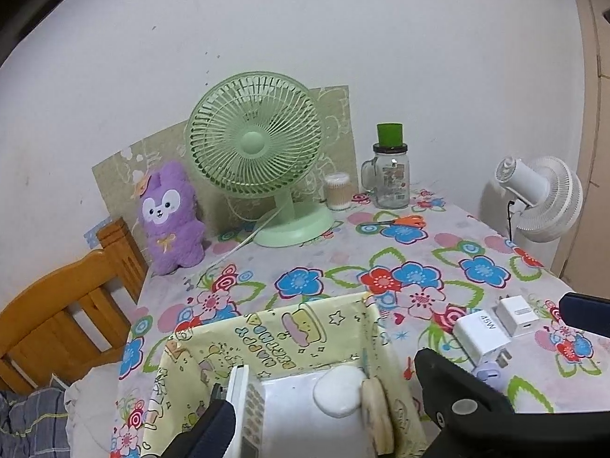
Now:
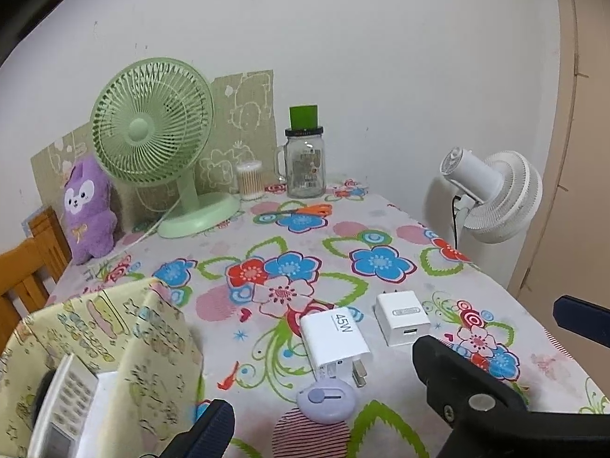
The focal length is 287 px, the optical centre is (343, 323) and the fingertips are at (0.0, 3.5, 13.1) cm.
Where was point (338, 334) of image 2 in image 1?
[487, 331]
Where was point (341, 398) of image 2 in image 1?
[497, 375]
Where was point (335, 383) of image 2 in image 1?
[491, 365]
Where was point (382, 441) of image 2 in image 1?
[526, 402]
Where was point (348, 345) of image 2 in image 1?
[496, 338]
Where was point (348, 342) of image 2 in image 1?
[496, 336]
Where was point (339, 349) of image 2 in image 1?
[492, 341]
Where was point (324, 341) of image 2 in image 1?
[480, 336]
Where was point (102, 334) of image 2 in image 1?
[292, 344]
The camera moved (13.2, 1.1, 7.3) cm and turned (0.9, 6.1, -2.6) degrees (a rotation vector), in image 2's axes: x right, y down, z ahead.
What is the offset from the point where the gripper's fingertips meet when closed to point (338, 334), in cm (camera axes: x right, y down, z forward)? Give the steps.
Same point in image 1: (487, 331)
Lens distortion: too large to triangulate
Depth ≈ 23.2 cm
Right of the camera = (x - centre x) × depth / focal length = (338 - 343) × 23.2 / 287 = -0.4 cm
Down from the camera = (y - centre y) × depth / focal length = (334 - 323) × 23.2 / 287 = 0.9 cm
Offset = (right, down, depth) - fingertips = (-0.4, 0.9, 23.2) - (0.0, 3.5, 13.1) = (-0.4, -2.6, 10.1) cm
Would closing now pinch that exact spot? no
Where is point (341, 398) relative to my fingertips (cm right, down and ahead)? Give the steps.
Same point in image 1: (497, 375)
Lens distortion: too large to triangulate
Depth ≈ 21.0 cm
Right of the camera = (x - centre x) × depth / focal length = (341 - 343) × 21.0 / 287 = -0.1 cm
Down from the camera = (y - centre y) × depth / focal length = (398 - 323) × 21.0 / 287 = 5.5 cm
Offset = (right, down, depth) - fingertips = (-0.1, 5.5, 21.0) - (0.0, 3.5, 13.1) = (-0.1, 2.0, 7.9) cm
Would closing now pinch that exact spot? no
